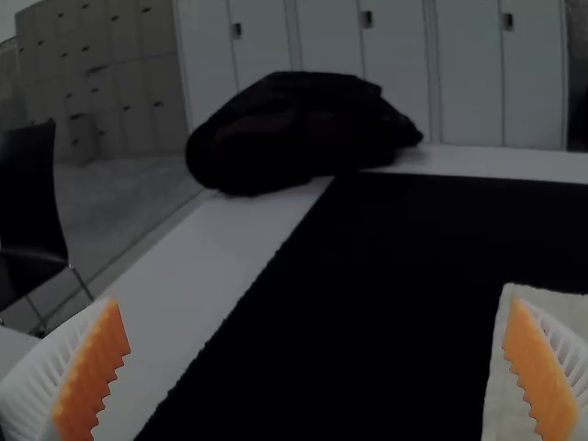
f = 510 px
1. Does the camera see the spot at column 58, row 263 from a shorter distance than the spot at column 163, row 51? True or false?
True.
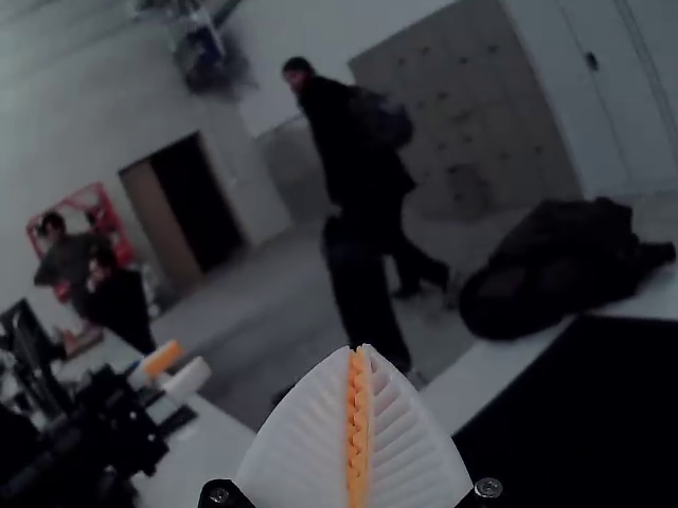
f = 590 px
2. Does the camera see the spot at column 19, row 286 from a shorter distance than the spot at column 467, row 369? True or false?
False.
